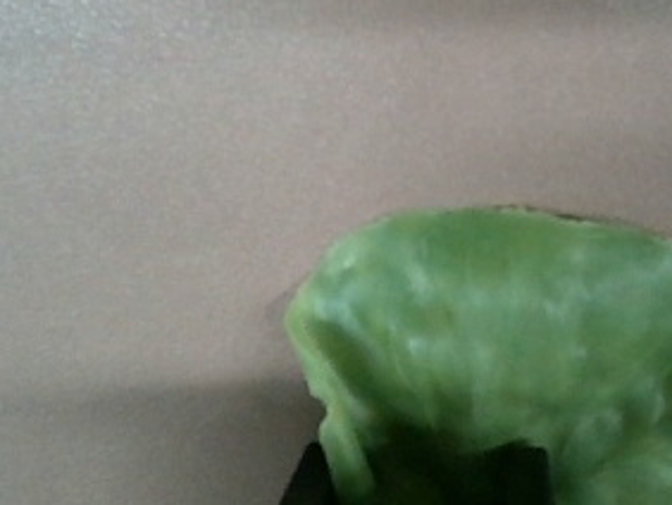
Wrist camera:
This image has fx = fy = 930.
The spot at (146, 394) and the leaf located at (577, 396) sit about 71 mm from each other.
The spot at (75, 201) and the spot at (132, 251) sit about 12 mm from each other.
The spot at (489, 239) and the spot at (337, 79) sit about 34 mm from each other.
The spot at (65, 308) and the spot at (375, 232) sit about 53 mm from each other.
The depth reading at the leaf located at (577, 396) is 136 mm.
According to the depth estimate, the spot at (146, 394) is 161 mm from the camera.
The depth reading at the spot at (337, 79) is 140 mm.
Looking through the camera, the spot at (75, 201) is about 151 mm away.
